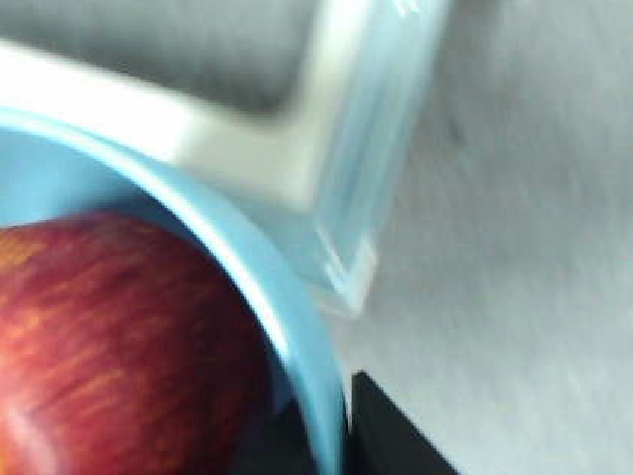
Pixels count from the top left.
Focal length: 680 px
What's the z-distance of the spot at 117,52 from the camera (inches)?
10.2 inches, roughly.
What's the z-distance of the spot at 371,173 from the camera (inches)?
9.1 inches from the camera.
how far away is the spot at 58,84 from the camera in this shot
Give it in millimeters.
Roughly 264 millimeters.
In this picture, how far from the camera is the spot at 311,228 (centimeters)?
Estimated at 23.6 centimeters.
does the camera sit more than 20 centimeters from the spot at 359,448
No.
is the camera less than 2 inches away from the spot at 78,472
No.
